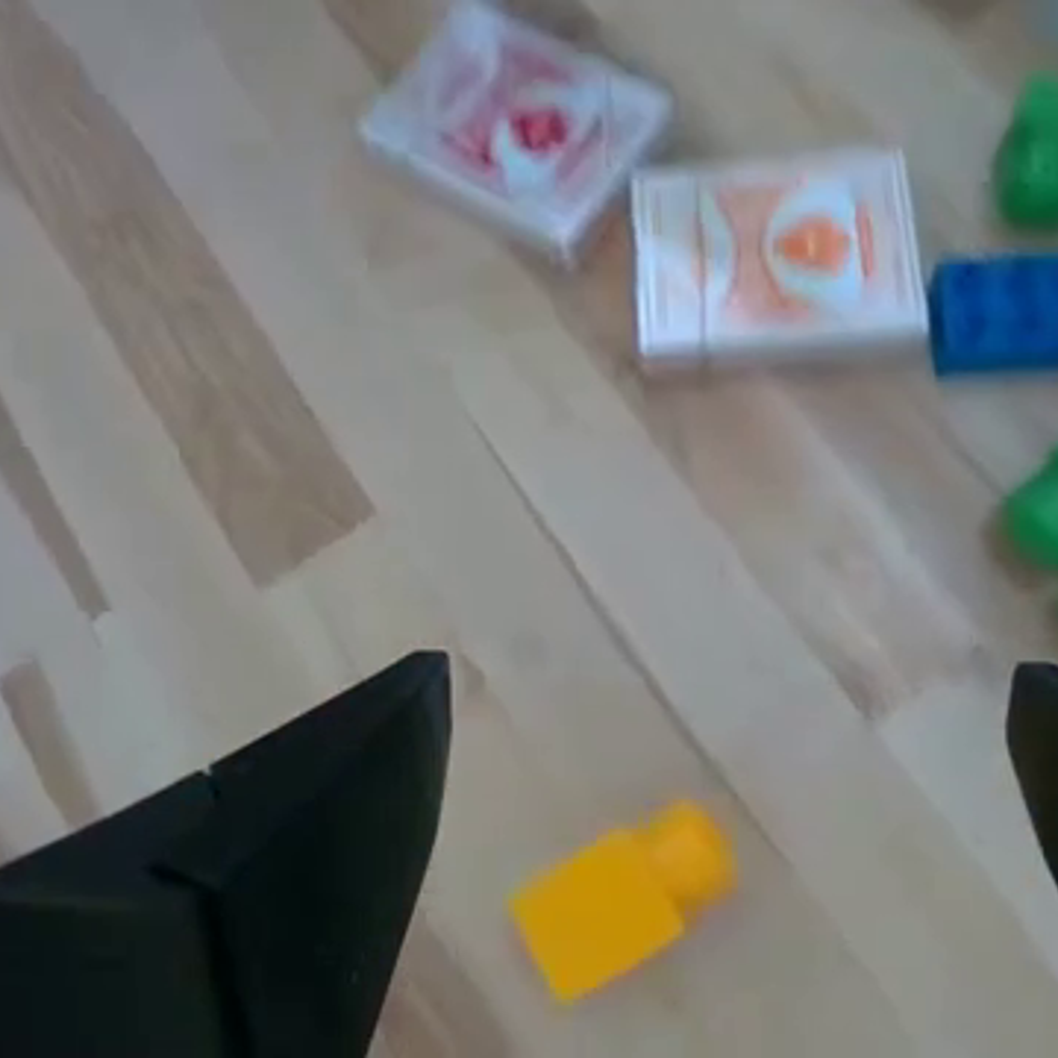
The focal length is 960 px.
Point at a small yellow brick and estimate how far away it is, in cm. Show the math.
Position in the image: (621, 900)
Opposite edges: (530, 954), (727, 836)
Apparent size = sqrt((727 - 530)**2 + (954 - 836)**2) = 230 px
True size ~ 6.0 cm
Distance = focal length * true size / apparent size = 960 * 6.0 / 230 = 25.0 cm
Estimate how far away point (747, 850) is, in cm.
27.8
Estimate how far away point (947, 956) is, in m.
0.266
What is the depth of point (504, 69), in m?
0.336
